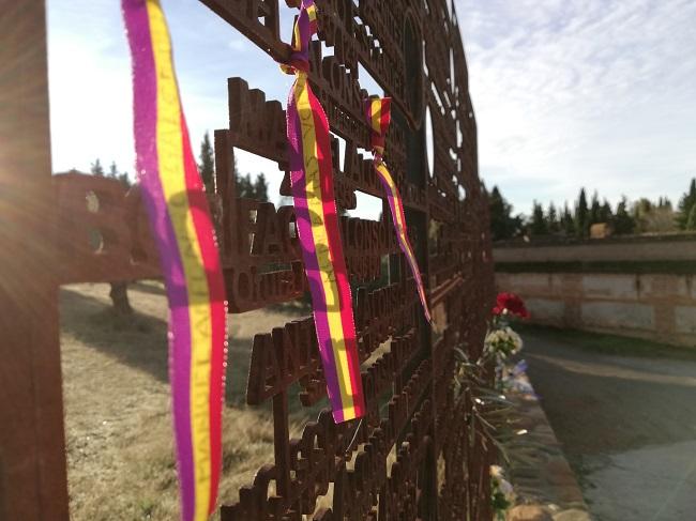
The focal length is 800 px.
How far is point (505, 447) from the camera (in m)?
1.523
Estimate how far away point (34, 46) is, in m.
0.672
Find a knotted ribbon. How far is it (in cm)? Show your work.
Pixel: (389, 185)
Edges: (372, 97), (429, 322)
Span in the image = √((429 - 372)² + (322 - 97)²) = 232 px
True span ≈ 25.1 cm
Distance from the camera = focal length · true span / span in the image = 800 · 25.1 / 232 = 86.6 cm
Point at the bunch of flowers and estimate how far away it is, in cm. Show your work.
Pixel: (502, 330)
Edges: (497, 362), (512, 293)
Span in the image = √((512 - 497)² + (362 - 293)²) = 71 px
True span ≈ 16.3 cm
Distance from the camera = focal length · true span / span in the image = 800 · 16.3 / 71 = 183.7 cm
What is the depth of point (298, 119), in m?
0.750
